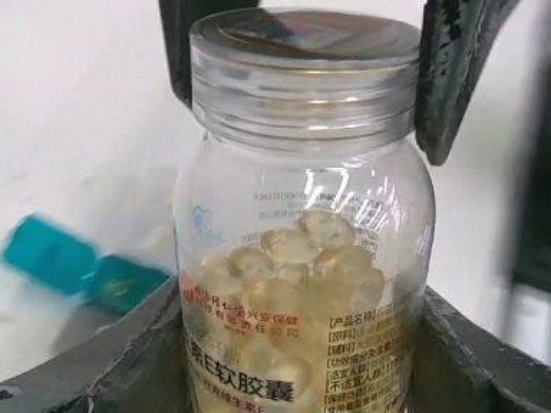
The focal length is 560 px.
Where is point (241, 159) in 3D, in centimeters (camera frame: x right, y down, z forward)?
(-0.5, -0.7, 8.7)

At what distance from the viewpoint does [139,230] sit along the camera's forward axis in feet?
1.032

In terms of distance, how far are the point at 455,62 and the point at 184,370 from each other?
0.268ft

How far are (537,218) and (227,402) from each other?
0.288 metres

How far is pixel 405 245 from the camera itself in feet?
0.323

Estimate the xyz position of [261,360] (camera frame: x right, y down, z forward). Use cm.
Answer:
(-0.2, 2.8, 10.0)

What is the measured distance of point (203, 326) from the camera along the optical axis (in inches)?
4.08

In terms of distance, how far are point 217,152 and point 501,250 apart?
283 mm

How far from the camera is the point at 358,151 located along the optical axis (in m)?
0.085

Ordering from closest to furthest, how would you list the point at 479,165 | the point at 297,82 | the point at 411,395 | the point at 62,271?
the point at 297,82, the point at 411,395, the point at 62,271, the point at 479,165

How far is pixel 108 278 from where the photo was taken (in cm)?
27.7

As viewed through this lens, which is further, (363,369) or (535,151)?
(535,151)

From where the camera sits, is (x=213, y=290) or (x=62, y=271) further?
(x=62, y=271)

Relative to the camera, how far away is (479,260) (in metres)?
0.325

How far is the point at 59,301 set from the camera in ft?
0.958

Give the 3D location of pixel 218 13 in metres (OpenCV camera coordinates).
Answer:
(-0.010, -0.036, 0.105)

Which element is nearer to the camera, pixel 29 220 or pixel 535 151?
pixel 29 220

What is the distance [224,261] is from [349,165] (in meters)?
0.026

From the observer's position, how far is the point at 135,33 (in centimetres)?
39.9

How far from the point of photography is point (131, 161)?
0.342 meters

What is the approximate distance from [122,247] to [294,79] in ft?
0.826

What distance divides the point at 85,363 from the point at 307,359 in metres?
0.037

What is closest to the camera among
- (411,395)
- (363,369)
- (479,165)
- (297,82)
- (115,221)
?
(297,82)
